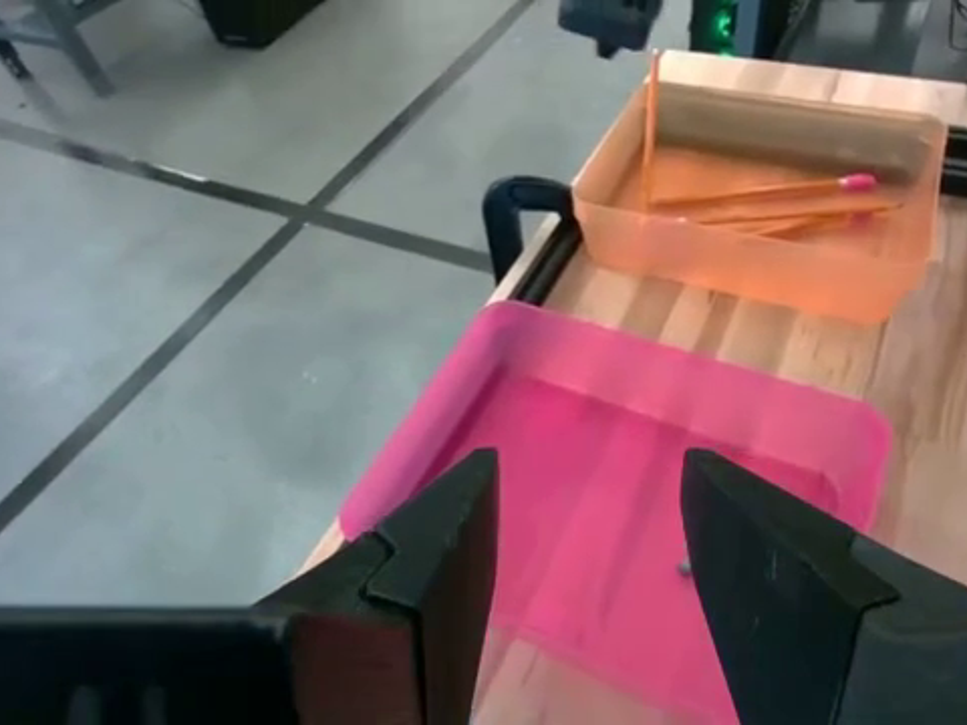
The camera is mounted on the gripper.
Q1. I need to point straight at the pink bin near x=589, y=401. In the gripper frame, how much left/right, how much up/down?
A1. Right by 2.2 cm, then down by 12.4 cm.

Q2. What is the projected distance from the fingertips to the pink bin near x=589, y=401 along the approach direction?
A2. 32.8 cm.

